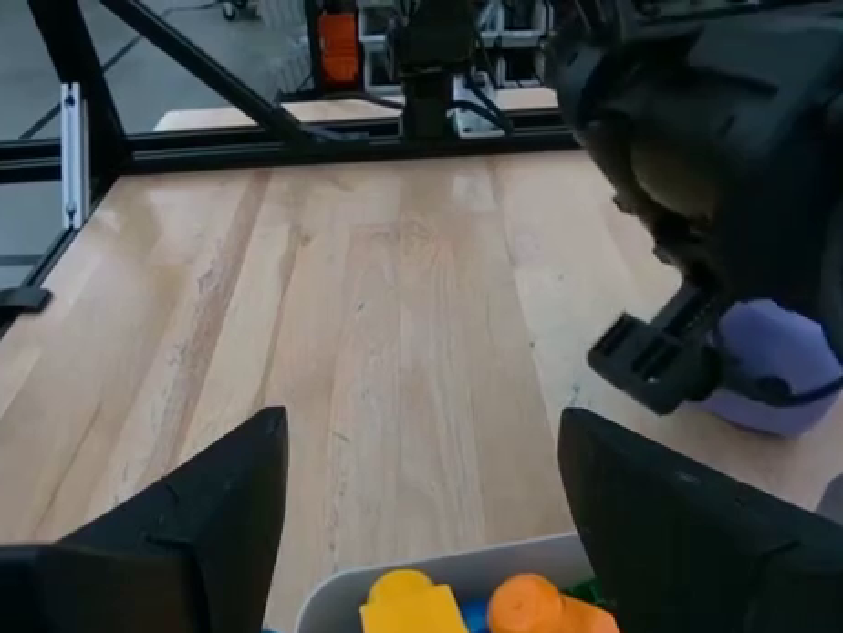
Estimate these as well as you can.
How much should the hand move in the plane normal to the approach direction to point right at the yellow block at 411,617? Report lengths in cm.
right by 0.2, then down by 9.8
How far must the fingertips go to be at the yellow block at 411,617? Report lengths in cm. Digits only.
11.0
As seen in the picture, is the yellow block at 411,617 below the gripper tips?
yes
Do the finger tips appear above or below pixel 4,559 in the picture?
above
